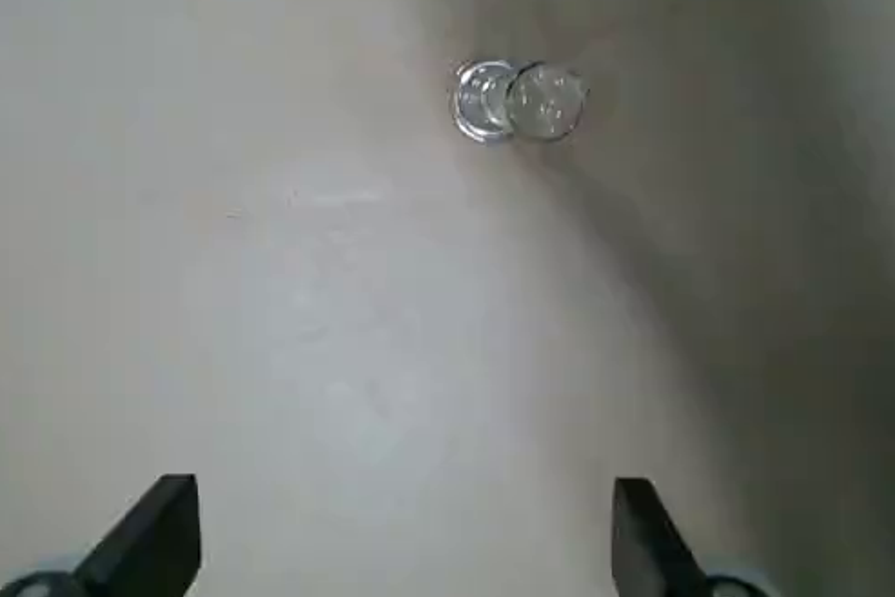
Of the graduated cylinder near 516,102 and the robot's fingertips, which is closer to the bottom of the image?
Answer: the robot's fingertips
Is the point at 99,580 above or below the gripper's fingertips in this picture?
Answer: below
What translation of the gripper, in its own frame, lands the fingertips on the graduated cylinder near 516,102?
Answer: 0.051 meters to the right / 0.117 meters up / 0.367 meters forward
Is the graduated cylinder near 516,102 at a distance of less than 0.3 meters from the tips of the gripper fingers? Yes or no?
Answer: no
